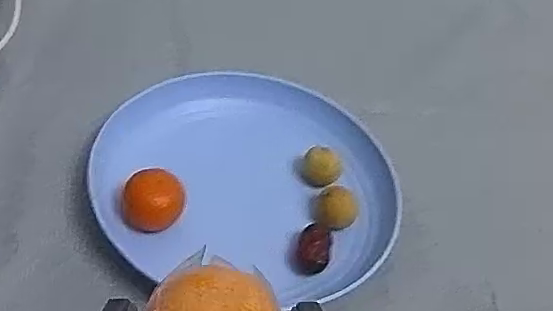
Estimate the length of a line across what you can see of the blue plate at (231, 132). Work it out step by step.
True size ≈ 20.2 cm
Edges: (90, 152), (399, 219)
Apparent size = √((399 - 90)² + (219 - 152)²) = 316 px
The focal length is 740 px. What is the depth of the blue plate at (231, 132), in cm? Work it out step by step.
Depth = focal length · true size / apparent size = 740 · 20.2 / 316 = 47.3 cm
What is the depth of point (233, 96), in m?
0.534
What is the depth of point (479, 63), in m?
0.623
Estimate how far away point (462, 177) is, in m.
0.523
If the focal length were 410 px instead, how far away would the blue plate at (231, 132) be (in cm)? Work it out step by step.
Depth = focal length · true size / apparent size = 410 · 20.2 / 316 = 26.2 cm
